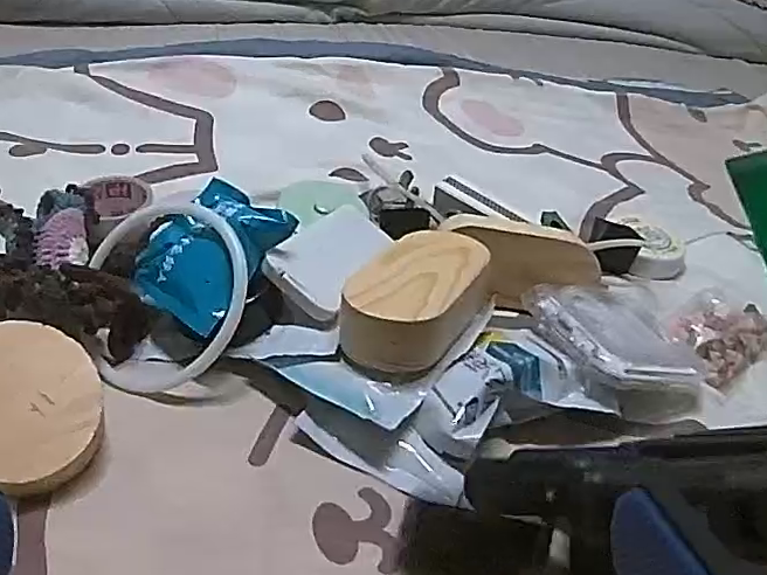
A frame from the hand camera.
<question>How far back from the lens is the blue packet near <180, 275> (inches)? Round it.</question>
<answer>12 in from the camera.</answer>
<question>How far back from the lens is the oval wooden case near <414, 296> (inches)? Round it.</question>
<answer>11 in from the camera.</answer>
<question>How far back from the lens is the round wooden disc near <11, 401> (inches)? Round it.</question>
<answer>9 in from the camera.</answer>
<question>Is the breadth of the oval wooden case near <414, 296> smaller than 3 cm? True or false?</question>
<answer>false</answer>
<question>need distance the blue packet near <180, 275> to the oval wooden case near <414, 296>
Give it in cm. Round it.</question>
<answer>Just about 10 cm.</answer>
